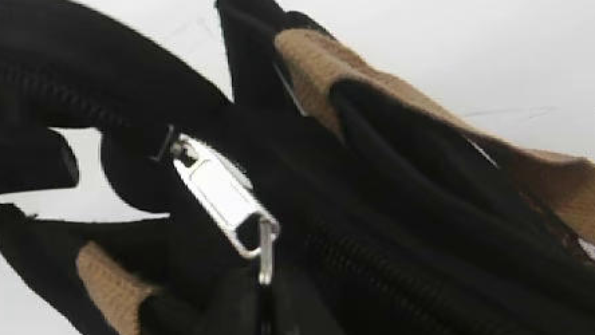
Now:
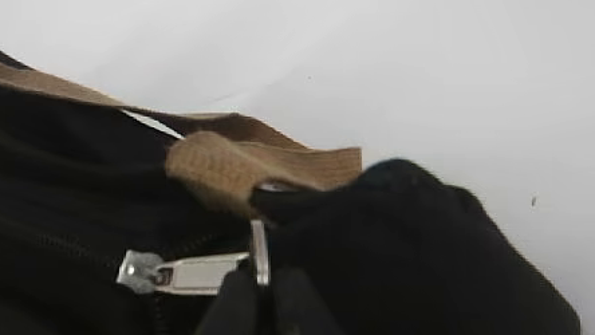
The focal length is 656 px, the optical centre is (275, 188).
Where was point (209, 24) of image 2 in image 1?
[485, 20]
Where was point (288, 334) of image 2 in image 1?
on the gripper
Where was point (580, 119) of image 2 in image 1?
out of view
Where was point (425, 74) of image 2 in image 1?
out of view
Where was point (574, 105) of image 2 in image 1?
out of view
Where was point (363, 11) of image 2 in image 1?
out of view
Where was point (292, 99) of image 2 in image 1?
[593, 132]
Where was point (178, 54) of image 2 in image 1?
[441, 48]
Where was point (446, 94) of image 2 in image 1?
out of view
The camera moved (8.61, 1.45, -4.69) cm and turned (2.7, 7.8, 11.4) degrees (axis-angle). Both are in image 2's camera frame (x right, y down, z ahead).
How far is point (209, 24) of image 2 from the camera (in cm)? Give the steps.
Match in image 1: (485, 20)
Lens distortion: small
Corrected for the turn = (485, 20) rotated by (-2.7, -7.8, -11.4) degrees = (356, 29)
Disparity in x = 356 - 209 = 147 px
Pixels from centre = 356 - 275 = 81 px
Depth = (focal length × move right - pixels from centre × move ahead) / disparity = (656 × 8.61 - 81 × (-4.69)) / 147 = (5648.16 - (-379.89)) / 147 = 6028.05 / 147 = 41.0 cm
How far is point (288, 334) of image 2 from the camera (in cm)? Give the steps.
Match in image 1: it moves with the camera, so can't triangulate
Depth ≈ 9.4 cm
